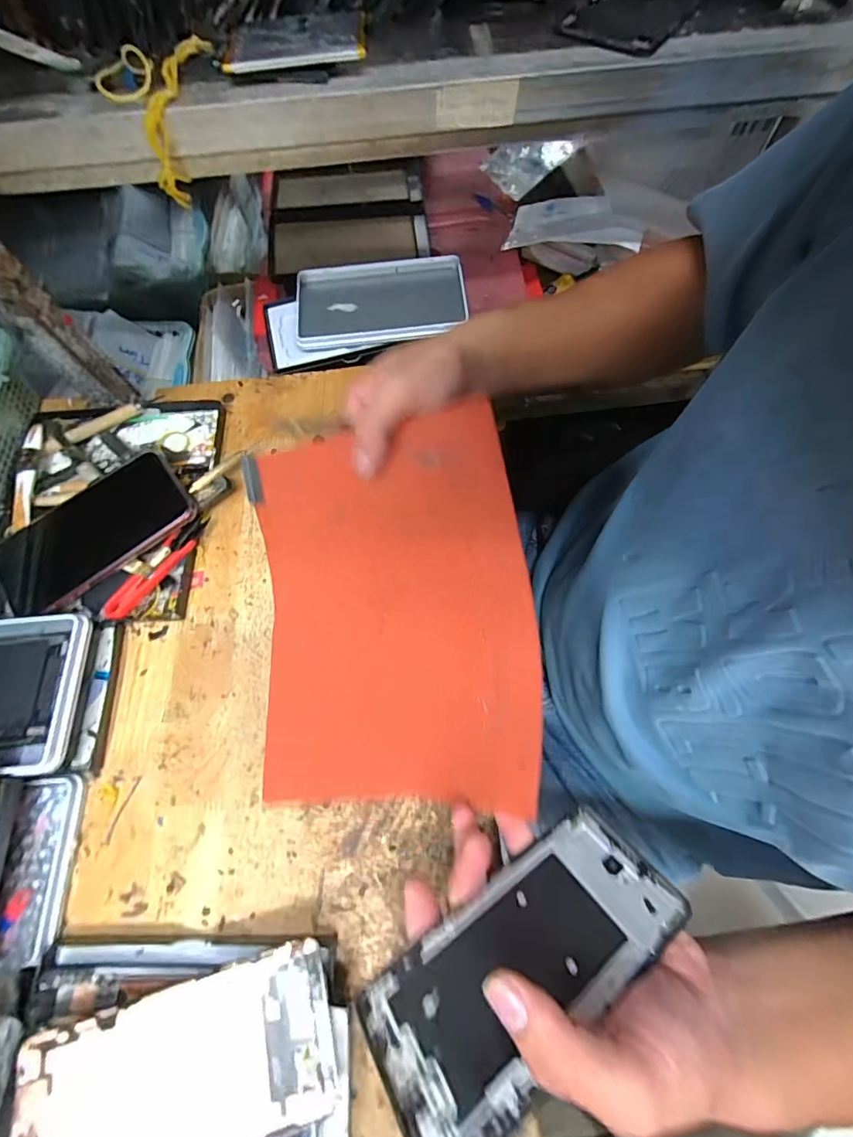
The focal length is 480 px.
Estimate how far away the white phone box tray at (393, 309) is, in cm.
51.1
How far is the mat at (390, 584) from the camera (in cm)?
31.9
